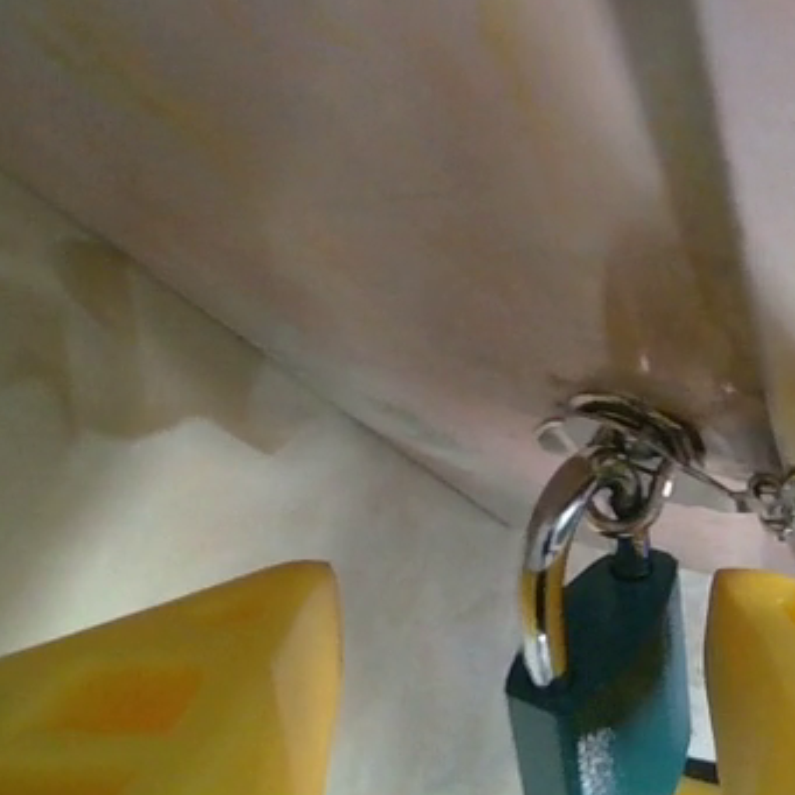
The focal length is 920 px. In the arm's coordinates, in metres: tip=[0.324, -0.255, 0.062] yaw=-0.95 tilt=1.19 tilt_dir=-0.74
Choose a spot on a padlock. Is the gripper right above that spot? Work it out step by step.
Padlock: at (602, 702)
Spot straight below the gripper: (524, 612)
Error right in the picture: about -0.004 m
Error up in the picture: about -0.006 m
Picture right, in the arm's axes = (cos(yaw), sin(yaw)) = (cos(-0.95), sin(-0.95)) = (0.582, -0.813)
Picture up, in the arm's axes = (-sin(yaw), cos(yaw)) = (0.813, 0.582)
Move = error right * picture right + error up * picture up = -0.004 * (0.582, -0.813) + (-0.006) * (0.813, 0.582) = (-0.007, 0.000) m
Goal = tip + move = (0.324, -0.255) + (-0.007, 0.000) = (0.317, -0.255) m
Length of the move = sqrt((-0.007)^2 + 0.000^2) = 0.007 m
Lined up (within 0.02 m)? 0.007 < 0.02, so yes
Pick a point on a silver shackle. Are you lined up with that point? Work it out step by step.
Silver shackle: at (544, 579)
Spot straight below the gripper: (524, 612)
Error right in the picture: about -0.004 m
Error up in the picture: about 0.007 m
Picture right, in the arm's axes = (cos(yaw), sin(yaw)) = (cos(-0.95), sin(-0.95)) = (0.582, -0.813)
Picture up, in the arm's axes = (-sin(yaw), cos(yaw)) = (0.813, 0.582)
Move = error right * picture right + error up * picture up = -0.004 * (0.582, -0.813) + 0.007 * (0.813, 0.582) = (0.003, 0.007) m
Goal = tip + move = (0.324, -0.255) + (0.003, 0.007) = (0.327, -0.248) m
Length of the move = sqrt(0.003^2 + 0.007^2) = 0.008 m
Lined up (within 0.02 m)? 0.008 < 0.02, so yes
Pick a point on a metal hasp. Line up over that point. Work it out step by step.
Metal hasp: at (637, 439)
Spot straight below the gripper: (524, 612)
Error right in the picture: about 0.005 m
Error up in the picture: about 0.019 m
Picture right, in the arm's axes = (cos(yaw), sin(yaw)) = (cos(-0.95), sin(-0.95)) = (0.582, -0.813)
Picture up, in the arm's axes = (-sin(yaw), cos(yaw)) = (0.813, 0.582)
Move = error right * picture right + error up * picture up = 0.005 * (0.582, -0.813) + 0.019 * (0.813, 0.582) = (0.018, 0.007) m
Goal = tip + move = (0.324, -0.255) + (0.018, 0.007) = (0.342, -0.248) m
Length of the move = sqrt(0.018^2 + 0.007^2) = 0.019 m
Lined up to begin with (within 0.02 m)? 0.019 < 0.02, so yes
